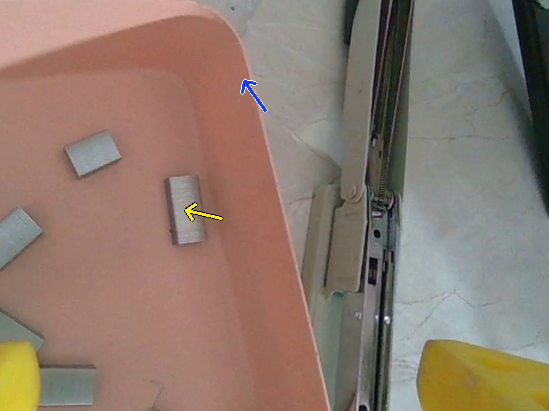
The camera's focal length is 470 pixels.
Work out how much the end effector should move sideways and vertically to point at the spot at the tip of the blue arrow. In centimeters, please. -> Right by 0.6 centimetres, then up by 3.5 centimetres.
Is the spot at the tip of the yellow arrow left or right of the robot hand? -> Left.
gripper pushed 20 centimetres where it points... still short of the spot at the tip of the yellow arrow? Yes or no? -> No.
